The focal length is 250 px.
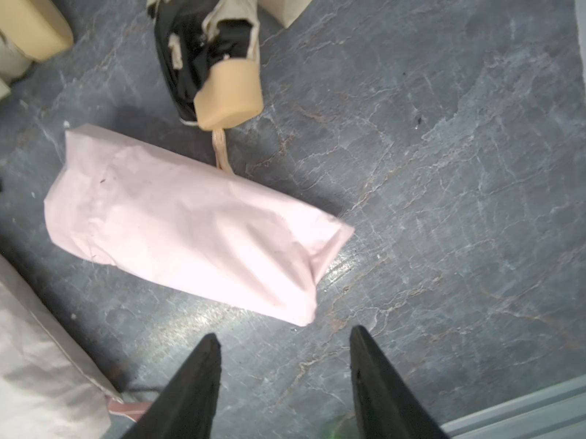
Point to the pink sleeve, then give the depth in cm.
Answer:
[186,235], 16.1 cm

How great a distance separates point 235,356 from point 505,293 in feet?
0.77

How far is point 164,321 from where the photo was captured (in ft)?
0.67

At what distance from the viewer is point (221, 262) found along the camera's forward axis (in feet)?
0.54

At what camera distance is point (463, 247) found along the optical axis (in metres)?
0.21

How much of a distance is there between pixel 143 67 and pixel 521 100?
0.888 ft

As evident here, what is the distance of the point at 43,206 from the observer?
17.7cm

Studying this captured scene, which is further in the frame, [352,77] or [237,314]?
[237,314]

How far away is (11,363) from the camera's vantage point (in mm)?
158

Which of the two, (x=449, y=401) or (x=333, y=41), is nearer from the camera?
(x=333, y=41)

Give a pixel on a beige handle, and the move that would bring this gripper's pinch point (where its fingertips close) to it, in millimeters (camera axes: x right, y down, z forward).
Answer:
(230, 99), offset (-28, -106, 28)

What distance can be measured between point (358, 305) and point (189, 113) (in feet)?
0.62

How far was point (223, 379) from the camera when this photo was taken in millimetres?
218

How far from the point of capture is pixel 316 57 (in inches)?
6.58

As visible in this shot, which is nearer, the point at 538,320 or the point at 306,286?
the point at 306,286

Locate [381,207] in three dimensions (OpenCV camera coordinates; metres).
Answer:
(0.068, -0.009, 0.194)

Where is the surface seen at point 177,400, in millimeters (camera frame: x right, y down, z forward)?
(-32, 46, 66)

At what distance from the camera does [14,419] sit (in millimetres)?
160

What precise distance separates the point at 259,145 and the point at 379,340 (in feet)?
0.60
